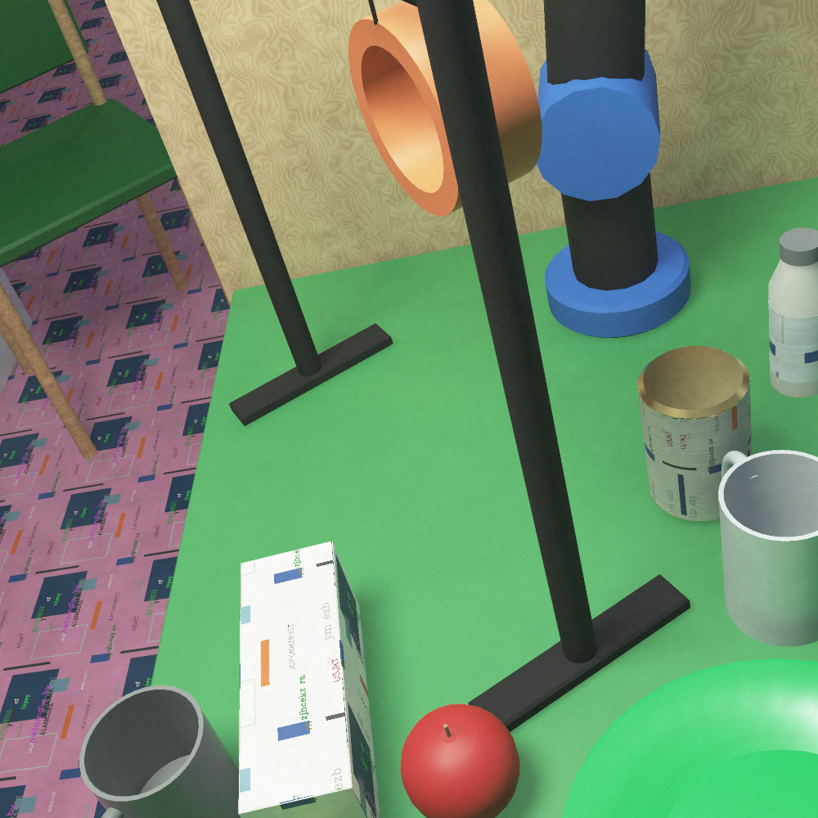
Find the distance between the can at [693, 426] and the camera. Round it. 72 centimeters from the camera.
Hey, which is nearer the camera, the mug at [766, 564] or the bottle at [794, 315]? Looks like the mug.
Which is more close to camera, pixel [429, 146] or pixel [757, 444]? Pixel [429, 146] is nearer.
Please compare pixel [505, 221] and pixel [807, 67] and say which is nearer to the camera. Pretty sure it's pixel [505, 221].
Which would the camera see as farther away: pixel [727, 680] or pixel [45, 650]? Pixel [45, 650], I'd say.
